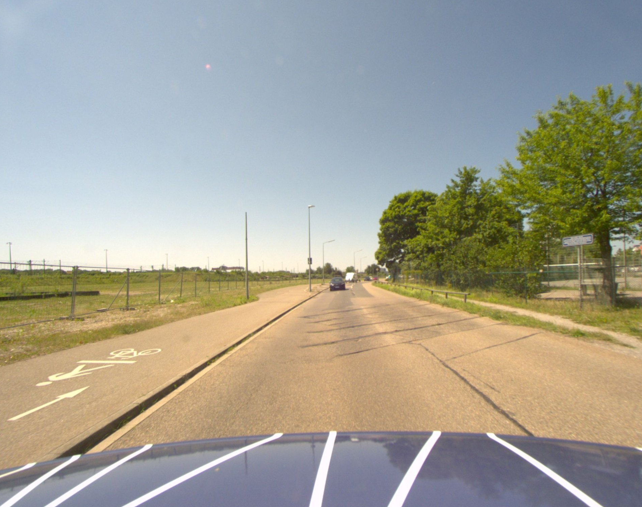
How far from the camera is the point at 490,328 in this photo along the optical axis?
861 centimetres

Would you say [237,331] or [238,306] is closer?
[237,331]

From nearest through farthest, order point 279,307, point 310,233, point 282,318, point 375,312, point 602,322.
point 602,322 → point 282,318 → point 375,312 → point 279,307 → point 310,233

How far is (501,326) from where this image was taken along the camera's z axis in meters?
8.91

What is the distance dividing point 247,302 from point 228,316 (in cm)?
490

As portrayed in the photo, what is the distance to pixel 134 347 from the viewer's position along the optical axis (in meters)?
7.21

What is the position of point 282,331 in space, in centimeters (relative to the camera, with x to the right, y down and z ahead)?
(-114, 240, 922)

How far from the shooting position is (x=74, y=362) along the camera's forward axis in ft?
19.7

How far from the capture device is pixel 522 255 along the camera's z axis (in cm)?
1722

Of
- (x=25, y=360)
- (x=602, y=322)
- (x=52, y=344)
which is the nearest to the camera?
(x=25, y=360)

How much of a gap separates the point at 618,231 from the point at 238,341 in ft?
46.4

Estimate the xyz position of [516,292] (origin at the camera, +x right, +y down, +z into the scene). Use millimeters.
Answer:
(10903, 2220, 16565)

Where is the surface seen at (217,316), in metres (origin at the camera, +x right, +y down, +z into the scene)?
(-4.20, 2.64, 12.63)

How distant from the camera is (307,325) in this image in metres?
10.4

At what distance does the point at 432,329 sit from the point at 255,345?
16.9ft

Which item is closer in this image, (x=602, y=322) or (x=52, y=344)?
(x=52, y=344)

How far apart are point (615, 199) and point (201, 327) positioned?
15.9 m

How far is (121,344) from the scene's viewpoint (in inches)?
295

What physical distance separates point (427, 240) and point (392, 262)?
23710 millimetres

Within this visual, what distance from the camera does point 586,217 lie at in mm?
11412

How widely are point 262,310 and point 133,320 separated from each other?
207 inches

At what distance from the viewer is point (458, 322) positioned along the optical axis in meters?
10.1

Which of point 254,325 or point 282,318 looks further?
point 282,318
